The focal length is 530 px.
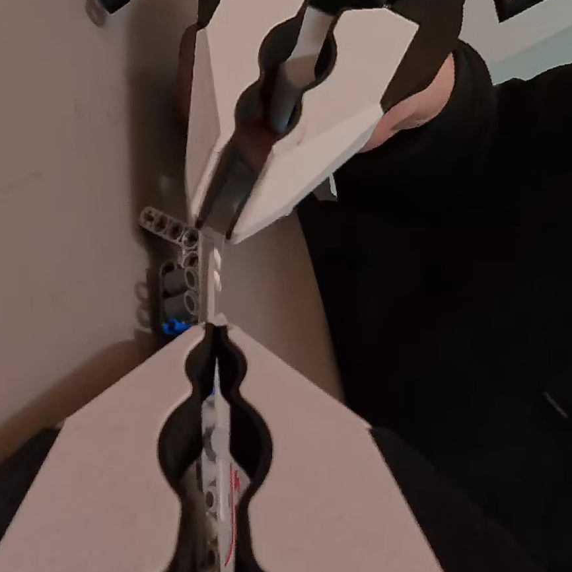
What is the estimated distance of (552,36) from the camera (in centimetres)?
247.3

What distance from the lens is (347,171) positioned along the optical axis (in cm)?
36.8

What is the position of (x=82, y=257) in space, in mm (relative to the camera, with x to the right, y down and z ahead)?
(-60, -7, 153)

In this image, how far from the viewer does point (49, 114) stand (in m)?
0.164

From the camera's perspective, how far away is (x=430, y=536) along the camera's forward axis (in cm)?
7.4

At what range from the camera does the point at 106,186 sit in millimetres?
176

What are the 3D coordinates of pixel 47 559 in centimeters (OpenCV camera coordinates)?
(-3.2, 3.7, 6.3)

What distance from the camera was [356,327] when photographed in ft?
1.084

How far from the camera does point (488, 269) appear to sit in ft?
1.036

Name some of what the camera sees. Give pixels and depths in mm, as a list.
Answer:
- small grey-and-white lego assembly (189,274): 163 mm

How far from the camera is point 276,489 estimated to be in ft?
0.263
